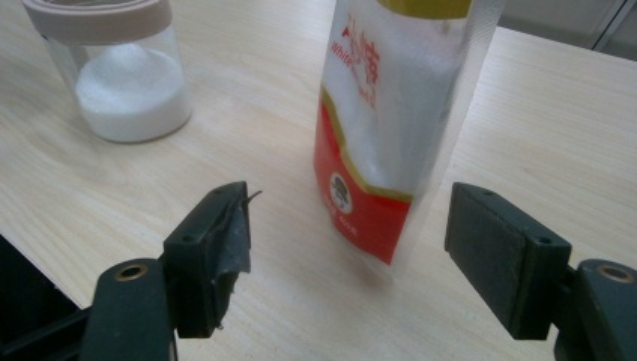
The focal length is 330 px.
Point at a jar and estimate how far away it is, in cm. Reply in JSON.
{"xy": [108, 36], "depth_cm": 18.8}
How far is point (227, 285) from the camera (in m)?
0.08
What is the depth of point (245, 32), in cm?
39.4
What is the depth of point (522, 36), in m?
0.43
